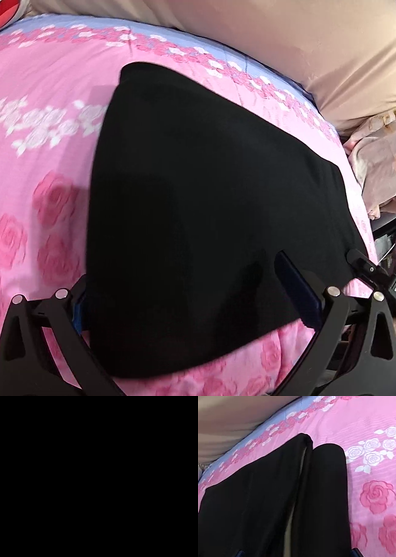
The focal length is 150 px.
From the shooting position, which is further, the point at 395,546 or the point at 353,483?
the point at 353,483

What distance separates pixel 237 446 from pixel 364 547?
661 mm

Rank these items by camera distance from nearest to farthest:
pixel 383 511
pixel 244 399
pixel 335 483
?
pixel 383 511
pixel 335 483
pixel 244 399

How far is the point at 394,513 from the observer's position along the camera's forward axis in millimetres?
106

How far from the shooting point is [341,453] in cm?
16.4

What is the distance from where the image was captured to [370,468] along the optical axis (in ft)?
0.502

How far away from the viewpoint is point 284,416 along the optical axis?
1.598 ft

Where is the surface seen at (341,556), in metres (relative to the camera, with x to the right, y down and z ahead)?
(0.033, 0.057, 0.095)

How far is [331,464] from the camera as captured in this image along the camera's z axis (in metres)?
0.149

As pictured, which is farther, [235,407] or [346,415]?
[235,407]

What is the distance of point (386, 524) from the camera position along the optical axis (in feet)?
0.342

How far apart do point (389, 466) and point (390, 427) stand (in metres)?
0.077

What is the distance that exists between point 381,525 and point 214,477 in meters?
0.640

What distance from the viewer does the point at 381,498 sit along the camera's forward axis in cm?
12.2

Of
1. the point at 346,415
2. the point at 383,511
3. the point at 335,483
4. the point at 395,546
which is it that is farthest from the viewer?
the point at 346,415

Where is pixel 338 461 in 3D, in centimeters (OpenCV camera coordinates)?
(4.2, -1.7, 15.3)

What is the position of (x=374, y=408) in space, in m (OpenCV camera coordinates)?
(0.139, -0.135, 0.232)

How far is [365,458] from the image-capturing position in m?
0.167

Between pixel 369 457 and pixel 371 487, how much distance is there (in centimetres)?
4.5

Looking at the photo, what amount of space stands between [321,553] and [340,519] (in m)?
0.031

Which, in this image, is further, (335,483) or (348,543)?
(335,483)

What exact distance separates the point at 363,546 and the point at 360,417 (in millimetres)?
215

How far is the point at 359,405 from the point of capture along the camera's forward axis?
26.7cm
